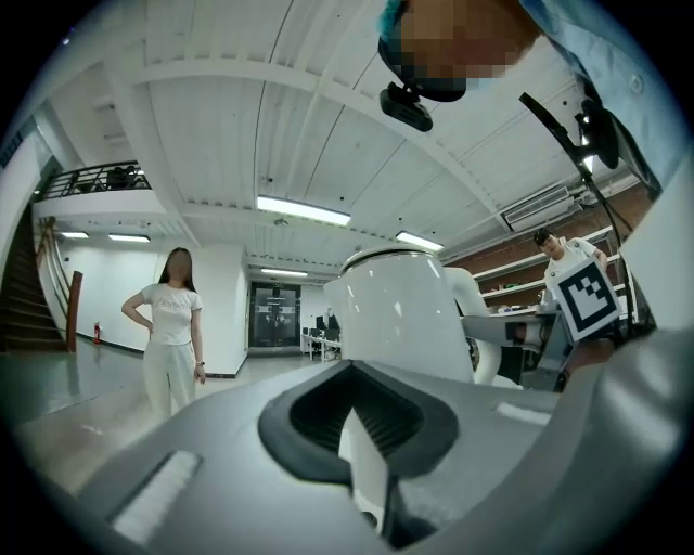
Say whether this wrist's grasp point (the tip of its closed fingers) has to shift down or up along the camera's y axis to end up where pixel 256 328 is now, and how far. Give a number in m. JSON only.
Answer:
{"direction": "down", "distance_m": 1.426}

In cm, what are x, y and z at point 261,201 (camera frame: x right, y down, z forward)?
(-97.2, -86.3, 158.4)

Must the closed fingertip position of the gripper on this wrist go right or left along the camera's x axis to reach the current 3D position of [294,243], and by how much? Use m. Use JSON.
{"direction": "left", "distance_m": 1.225}

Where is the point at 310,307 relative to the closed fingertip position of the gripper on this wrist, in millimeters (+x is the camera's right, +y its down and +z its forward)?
(-1242, 838, 4915)

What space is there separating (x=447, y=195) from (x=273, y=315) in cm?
513.9

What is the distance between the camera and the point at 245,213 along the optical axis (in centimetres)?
219.8

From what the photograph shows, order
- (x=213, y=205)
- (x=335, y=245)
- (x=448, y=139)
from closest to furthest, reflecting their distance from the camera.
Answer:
(x=448, y=139)
(x=213, y=205)
(x=335, y=245)

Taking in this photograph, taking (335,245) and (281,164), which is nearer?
(281,164)

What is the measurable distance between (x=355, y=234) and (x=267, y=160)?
78.21 inches

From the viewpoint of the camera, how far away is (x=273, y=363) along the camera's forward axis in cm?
369.2

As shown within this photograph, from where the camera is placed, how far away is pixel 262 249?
359.2 cm

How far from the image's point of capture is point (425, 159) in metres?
1.555

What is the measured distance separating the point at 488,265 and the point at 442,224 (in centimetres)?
149.9

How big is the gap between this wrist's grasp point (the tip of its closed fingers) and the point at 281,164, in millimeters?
2155

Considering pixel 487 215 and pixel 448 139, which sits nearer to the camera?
pixel 448 139

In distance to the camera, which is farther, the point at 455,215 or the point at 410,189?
the point at 455,215

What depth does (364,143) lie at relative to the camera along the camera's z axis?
1407 millimetres

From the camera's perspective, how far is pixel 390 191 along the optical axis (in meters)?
2.097

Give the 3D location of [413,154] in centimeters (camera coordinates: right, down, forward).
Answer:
(71.1, -139.6, 150.6)

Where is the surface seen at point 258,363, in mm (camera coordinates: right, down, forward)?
(-2289, 2127, 3536)

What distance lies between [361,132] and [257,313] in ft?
16.165

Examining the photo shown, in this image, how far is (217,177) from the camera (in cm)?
154.5

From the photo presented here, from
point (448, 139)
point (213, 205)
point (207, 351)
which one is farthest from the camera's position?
point (207, 351)

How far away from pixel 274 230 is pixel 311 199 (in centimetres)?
113.6

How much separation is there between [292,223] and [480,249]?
161.20 inches

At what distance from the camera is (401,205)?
7.803 feet

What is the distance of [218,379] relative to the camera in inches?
87.02
